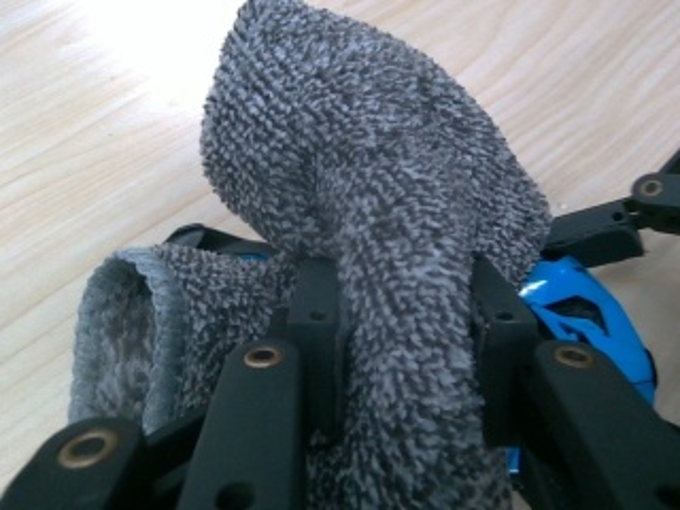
The surface at x=466, y=73 sits 20.9cm from the camera.
Between the surface at x=177, y=404 and the surface at x=149, y=92, the nearer to the camera turns out to be the surface at x=177, y=404.
Relative to the camera, the surface at x=45, y=366 sits at a depth of 15.3cm.
Between the surface at x=536, y=411 and the surface at x=234, y=194, the more distant from the lens is the surface at x=234, y=194.
